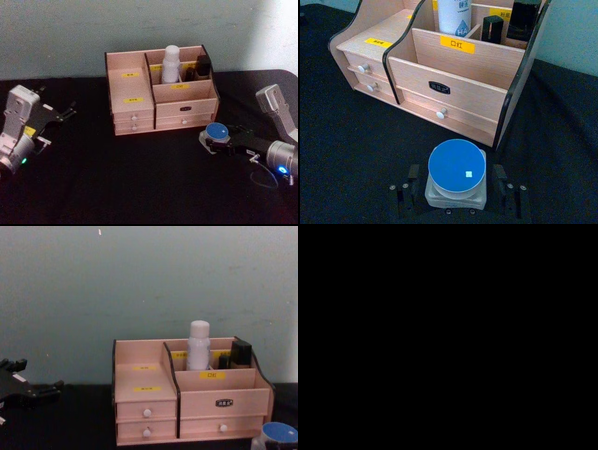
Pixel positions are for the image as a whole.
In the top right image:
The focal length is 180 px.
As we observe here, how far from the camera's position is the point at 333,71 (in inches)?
15.29

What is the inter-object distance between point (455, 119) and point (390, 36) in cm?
17.2

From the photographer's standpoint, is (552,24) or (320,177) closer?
(320,177)

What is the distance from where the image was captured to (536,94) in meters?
0.301

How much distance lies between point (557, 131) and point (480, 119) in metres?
0.112

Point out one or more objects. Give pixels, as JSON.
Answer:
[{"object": "watermelon frost", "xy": [456, 165]}]

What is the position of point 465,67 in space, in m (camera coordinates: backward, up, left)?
(-0.257, 0.063, -0.025)

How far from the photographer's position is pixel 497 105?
19.9 cm

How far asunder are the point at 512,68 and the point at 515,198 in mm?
150

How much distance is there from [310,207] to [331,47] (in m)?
0.220

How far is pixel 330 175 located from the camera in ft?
0.757

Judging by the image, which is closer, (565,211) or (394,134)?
(565,211)

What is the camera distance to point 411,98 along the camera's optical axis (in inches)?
11.33

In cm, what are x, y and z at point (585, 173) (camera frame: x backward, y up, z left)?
(-21.2, -7.1, -16.0)

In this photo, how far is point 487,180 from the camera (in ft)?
0.722

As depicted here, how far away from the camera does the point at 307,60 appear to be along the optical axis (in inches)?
16.69

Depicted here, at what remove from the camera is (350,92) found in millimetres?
338

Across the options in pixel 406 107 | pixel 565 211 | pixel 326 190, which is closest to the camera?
pixel 565 211
